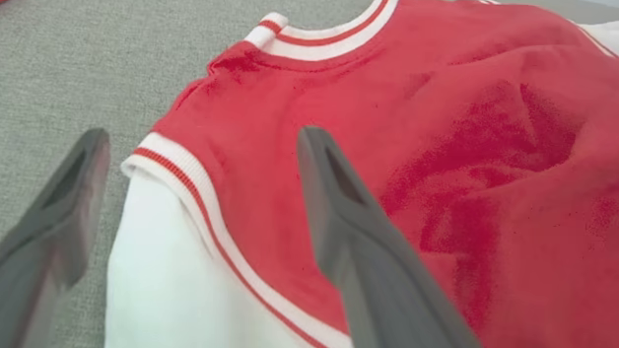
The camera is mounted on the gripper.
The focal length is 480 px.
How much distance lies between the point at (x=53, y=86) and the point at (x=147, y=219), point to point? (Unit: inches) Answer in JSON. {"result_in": 4.1}
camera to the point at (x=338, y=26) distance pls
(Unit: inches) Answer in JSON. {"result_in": 11.4}
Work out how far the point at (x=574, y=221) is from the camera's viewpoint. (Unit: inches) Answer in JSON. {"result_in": 7.5}
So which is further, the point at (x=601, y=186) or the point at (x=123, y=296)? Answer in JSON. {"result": "point at (x=601, y=186)"}
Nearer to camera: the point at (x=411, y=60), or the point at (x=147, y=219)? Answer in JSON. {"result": "point at (x=147, y=219)"}
